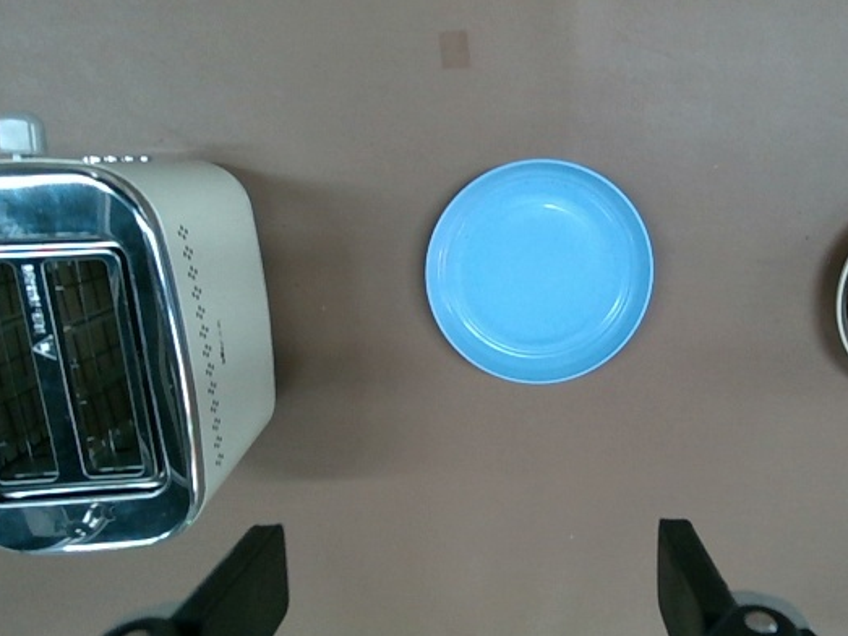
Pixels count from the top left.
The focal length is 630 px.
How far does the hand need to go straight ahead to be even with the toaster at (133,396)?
Approximately 8.8in.
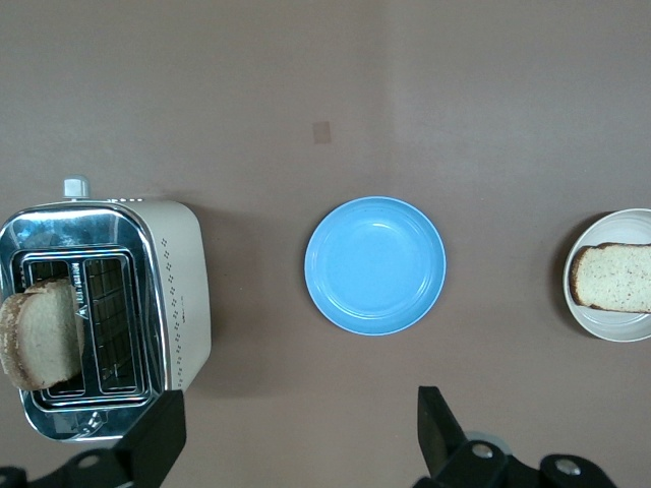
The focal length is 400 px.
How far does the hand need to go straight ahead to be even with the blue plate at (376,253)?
Approximately 15.9in.
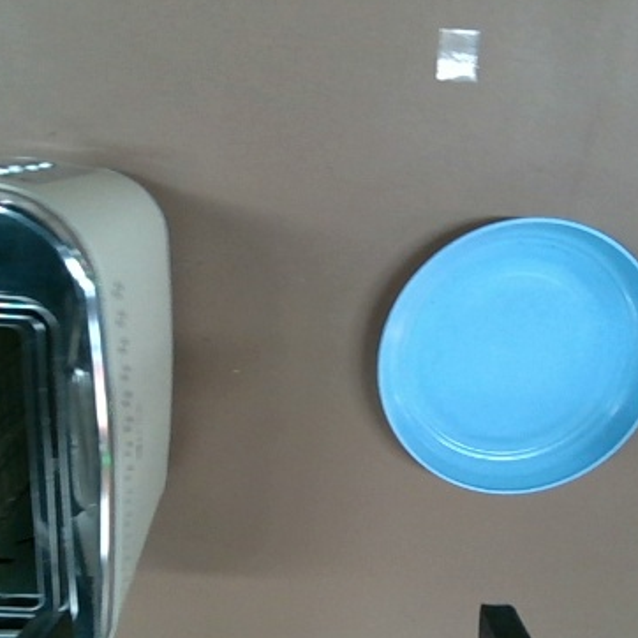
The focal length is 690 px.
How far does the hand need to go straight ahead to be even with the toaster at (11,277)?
Approximately 4.4in.
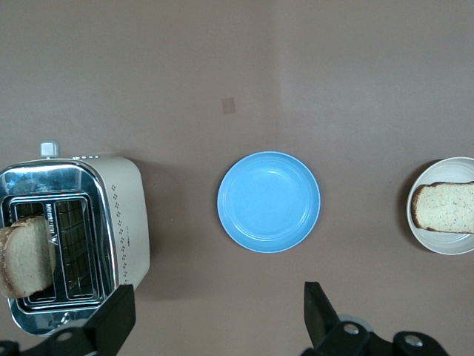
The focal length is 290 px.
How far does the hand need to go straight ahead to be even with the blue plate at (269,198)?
Approximately 15.9in.
